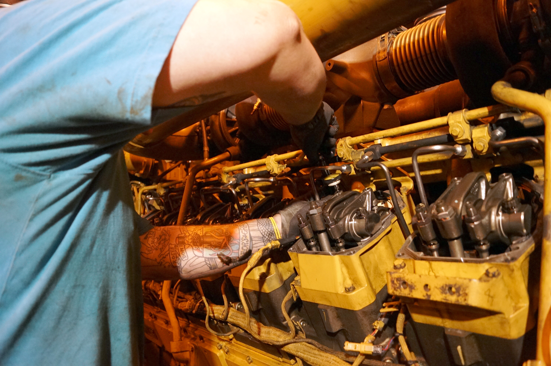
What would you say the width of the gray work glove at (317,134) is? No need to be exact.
116 millimeters.
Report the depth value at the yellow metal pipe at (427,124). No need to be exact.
676 millimeters.
